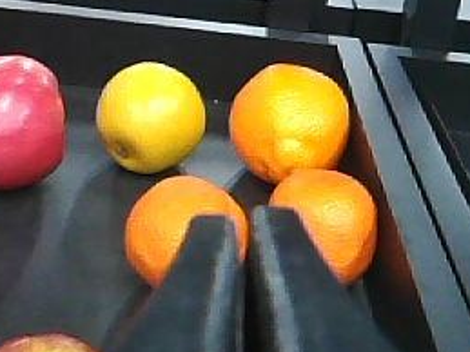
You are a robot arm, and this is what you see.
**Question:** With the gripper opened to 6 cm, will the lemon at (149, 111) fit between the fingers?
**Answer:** no

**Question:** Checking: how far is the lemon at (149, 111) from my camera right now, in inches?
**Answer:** 25.9

